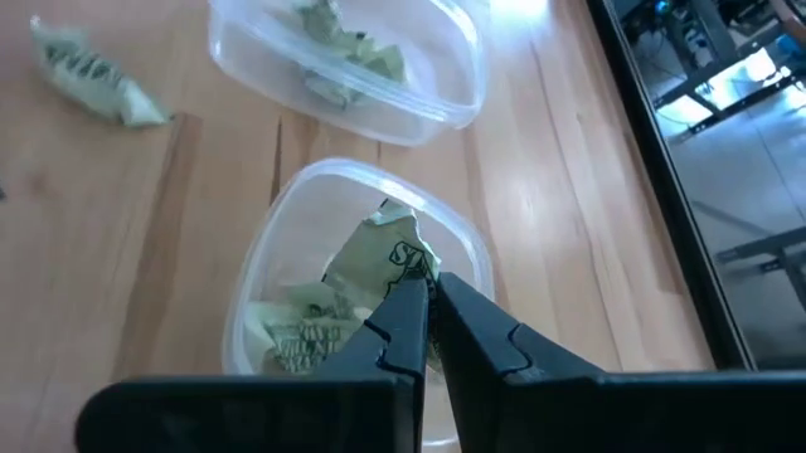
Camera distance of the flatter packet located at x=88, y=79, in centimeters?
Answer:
15.4 cm
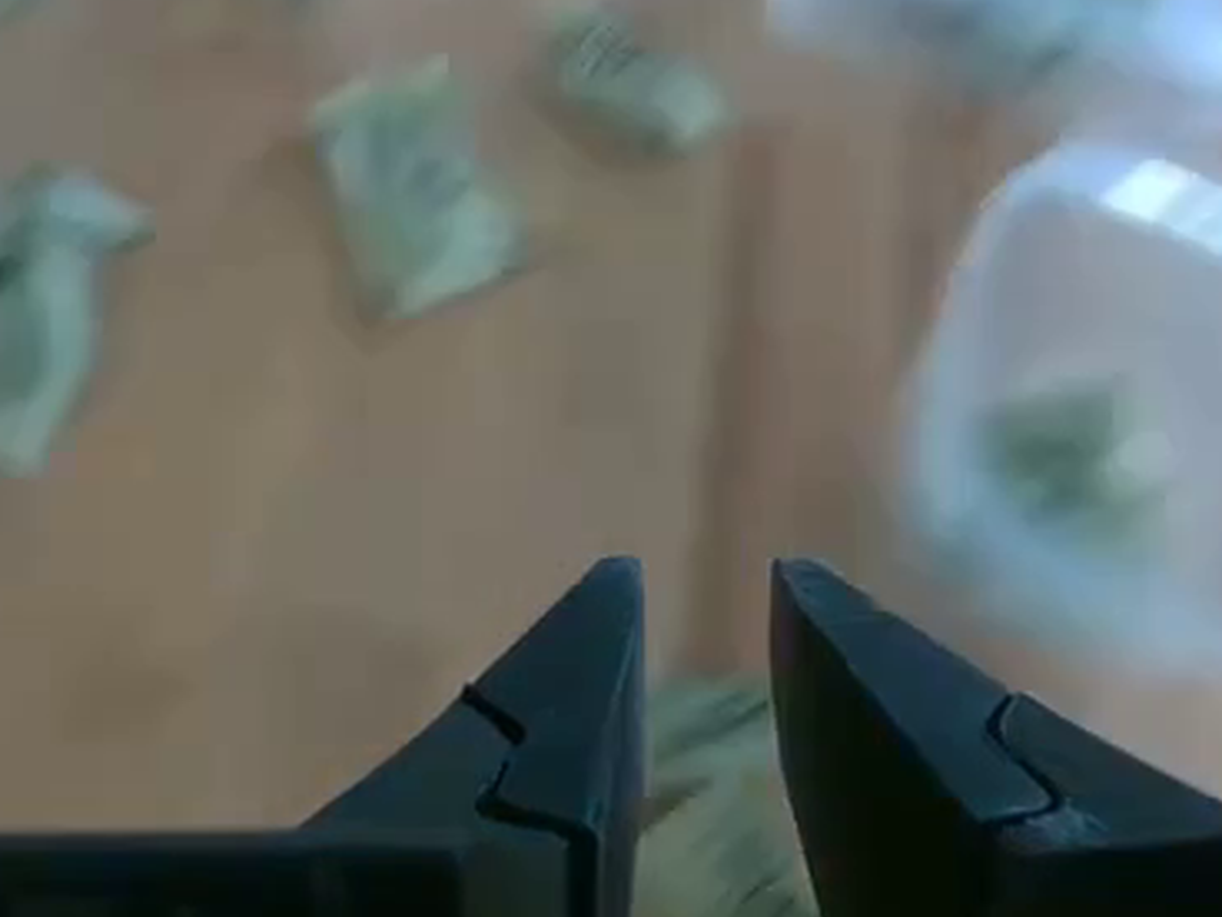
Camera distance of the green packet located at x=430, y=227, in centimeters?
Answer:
22.6 cm
